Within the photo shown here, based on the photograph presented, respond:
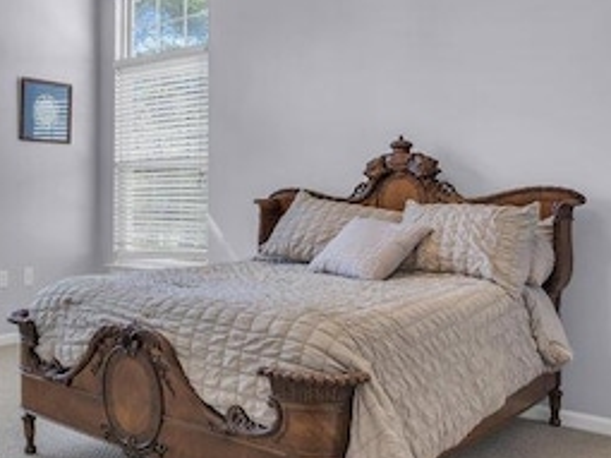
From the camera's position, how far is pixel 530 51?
3.65 metres

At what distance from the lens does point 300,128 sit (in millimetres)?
4307

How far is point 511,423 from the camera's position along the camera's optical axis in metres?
3.57

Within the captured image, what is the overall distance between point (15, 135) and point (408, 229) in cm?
271

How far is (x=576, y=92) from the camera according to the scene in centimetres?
356

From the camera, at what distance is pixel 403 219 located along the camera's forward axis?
3.60m

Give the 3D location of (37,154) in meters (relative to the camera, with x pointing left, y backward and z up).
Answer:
(1.85, -4.70, 0.51)

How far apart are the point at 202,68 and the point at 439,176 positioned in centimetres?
178

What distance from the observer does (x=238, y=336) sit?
2.16 m

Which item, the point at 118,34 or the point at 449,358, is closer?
the point at 449,358

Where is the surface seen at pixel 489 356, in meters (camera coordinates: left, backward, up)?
(-0.61, -2.80, -0.44)

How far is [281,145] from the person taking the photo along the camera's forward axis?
4376 millimetres

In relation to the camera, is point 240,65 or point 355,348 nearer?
point 355,348

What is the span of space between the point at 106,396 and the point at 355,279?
1179 mm

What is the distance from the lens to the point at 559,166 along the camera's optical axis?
142 inches

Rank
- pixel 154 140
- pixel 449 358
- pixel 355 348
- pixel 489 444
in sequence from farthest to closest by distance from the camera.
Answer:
pixel 154 140
pixel 489 444
pixel 449 358
pixel 355 348

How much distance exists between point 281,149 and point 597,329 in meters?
1.84

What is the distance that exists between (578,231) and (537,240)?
0.94 feet

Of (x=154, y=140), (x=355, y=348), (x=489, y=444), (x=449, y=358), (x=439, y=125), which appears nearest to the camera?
(x=355, y=348)

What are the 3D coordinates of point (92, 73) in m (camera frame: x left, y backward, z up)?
(1.57, -5.08, 1.15)

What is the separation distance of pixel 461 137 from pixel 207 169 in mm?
1643

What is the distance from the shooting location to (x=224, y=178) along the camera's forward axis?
462 cm
